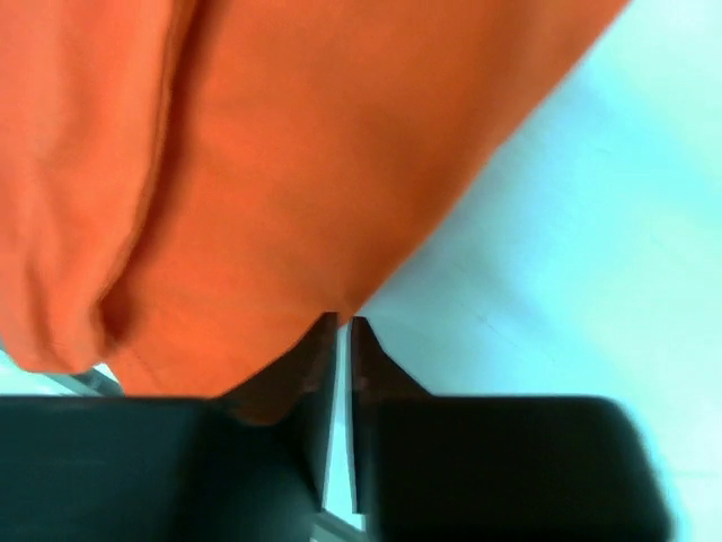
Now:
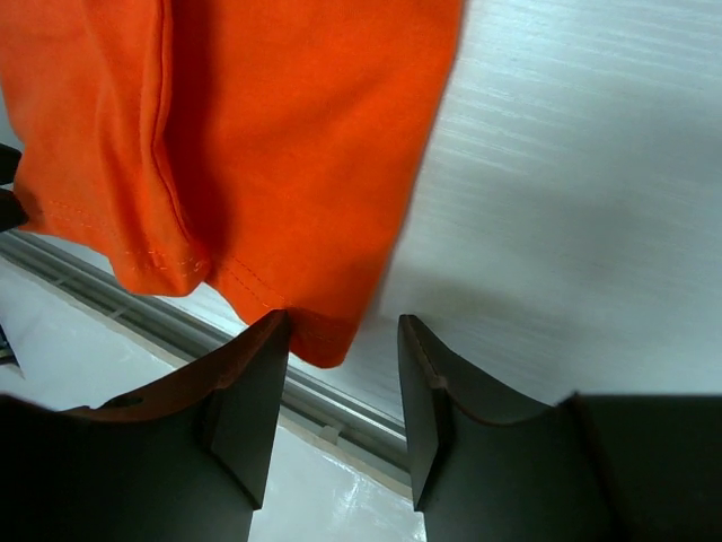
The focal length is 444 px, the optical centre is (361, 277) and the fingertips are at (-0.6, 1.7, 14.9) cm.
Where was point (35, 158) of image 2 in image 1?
out of view
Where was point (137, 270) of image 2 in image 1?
[36, 356]
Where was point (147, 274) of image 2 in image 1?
[46, 359]
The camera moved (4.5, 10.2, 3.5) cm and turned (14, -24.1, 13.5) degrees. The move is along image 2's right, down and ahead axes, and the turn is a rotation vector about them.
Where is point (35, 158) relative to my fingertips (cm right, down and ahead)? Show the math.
Same point in image 1: out of view, so can't triangulate
Estimated depth ≈ 17.8 cm
Right of the camera ≈ -13.3 cm
Down from the camera ≈ -4.9 cm
Offset = (right, down, depth) − fingertips = (-13.3, -4.9, 17.8) − (-0.6, 1.7, 14.9) = (-12.7, -6.6, 2.9) cm
Would closing now pinch that exact spot? no
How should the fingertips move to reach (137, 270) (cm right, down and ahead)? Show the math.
Same point in image 1: (36, 356)
Lens distortion: small
With the camera's turn undone = (36, 356) rotated by (-14, 24.1, -13.5) degrees = (285, 499)
Shift in y = 499 − 270 = 229 px
Pixels from centre = 499 − 277 = 222 px
Depth = (focal length × move down − pixels from centre × move ahead) / shift = (444 × 10.2 − 222 × 3.5) / 229 = (4528.8 − 777) / 229 = 3751.8 / 229 = 16.4 cm
Right of the camera = (x − centre x) × depth / focal length = (137 − 361) × 16.4 / 444 = -8.3 cm
Down from the camera = (y − centre y) × depth / focal length = (270 − 277) × 16.4 / 444 = -0.3 cm
Offset = (right, down, depth) − fingertips = (-8.3, -0.3, 16.4) − (-0.6, 1.7, 14.9) = (-7.7, -2.0, 1.5) cm
Would closing now pinch that exact spot? no
